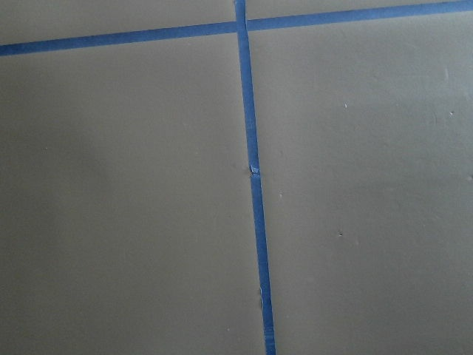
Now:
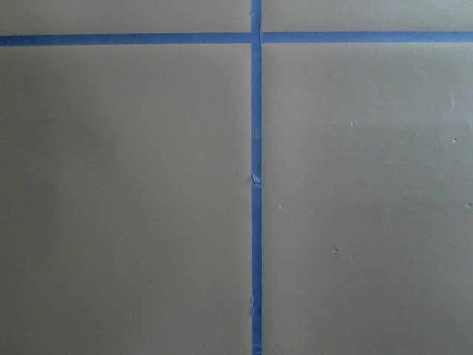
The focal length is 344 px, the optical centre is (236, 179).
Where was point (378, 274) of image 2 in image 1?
[386, 255]
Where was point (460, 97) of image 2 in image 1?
[453, 68]
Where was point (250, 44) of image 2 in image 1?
[236, 34]
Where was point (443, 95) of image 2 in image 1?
[436, 68]
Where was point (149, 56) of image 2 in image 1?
[135, 55]
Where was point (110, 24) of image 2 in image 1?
[93, 25]
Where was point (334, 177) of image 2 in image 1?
[333, 161]
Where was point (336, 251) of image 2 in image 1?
[341, 235]
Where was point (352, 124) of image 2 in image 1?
[347, 106]
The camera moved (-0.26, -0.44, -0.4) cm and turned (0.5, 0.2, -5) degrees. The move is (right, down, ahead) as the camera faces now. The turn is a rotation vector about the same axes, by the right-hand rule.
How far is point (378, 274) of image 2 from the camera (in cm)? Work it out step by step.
In image 1: (386, 255)
Lens distortion: small
Without the rotation = (386, 255) rotated by (-0.5, -0.2, 5) degrees = (378, 271)
Disparity in y = 271 - 274 = -3 px, too small to triangulate
Estimated depth: about 33.8 cm
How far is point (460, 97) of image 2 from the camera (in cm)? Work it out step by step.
In image 1: (453, 68)
Lens distortion: small
Without the rotation = (453, 68) rotated by (-0.5, -0.2, 5) degrees = (459, 91)
Disparity in y = 91 - 97 = -6 px, too small to triangulate
Estimated depth: about 32.5 cm
